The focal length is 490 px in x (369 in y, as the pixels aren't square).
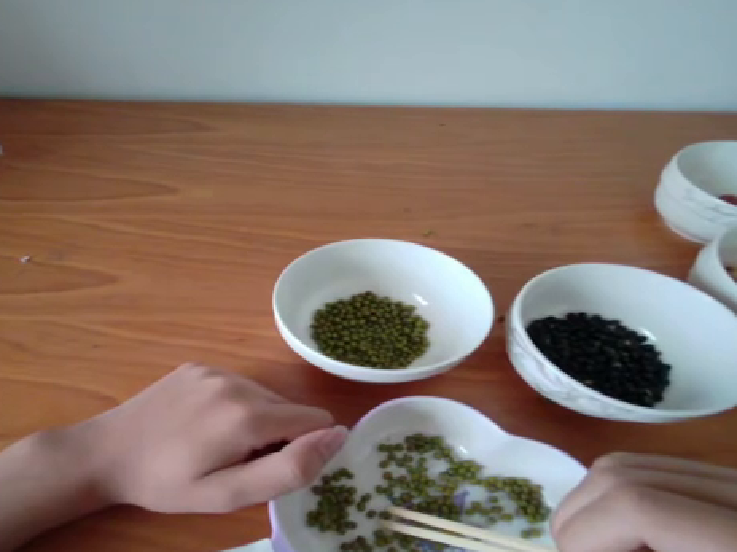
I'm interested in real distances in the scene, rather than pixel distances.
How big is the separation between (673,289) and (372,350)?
173 millimetres

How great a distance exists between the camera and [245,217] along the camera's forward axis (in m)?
0.39

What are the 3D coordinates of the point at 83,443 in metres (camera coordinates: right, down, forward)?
(-0.128, 0.099, 0.196)

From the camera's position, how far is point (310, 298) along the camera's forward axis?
29.7 centimetres

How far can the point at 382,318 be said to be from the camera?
1.021ft

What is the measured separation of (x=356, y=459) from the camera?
0.802 feet

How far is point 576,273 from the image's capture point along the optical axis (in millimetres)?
317

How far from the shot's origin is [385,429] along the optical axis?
0.26m

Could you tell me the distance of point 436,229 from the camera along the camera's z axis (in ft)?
1.31

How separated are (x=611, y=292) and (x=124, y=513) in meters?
0.31

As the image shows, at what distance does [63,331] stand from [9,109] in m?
0.38

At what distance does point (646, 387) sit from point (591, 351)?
3.7 centimetres

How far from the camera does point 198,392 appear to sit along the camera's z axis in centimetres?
20.7

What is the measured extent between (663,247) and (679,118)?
249 mm

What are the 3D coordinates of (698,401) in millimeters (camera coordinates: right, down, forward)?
(163, 85, 268)

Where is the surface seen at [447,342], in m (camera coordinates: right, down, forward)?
(0.044, 0.052, 0.290)

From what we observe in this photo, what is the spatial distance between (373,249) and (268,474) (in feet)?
0.56

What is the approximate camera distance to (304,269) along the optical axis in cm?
28.2
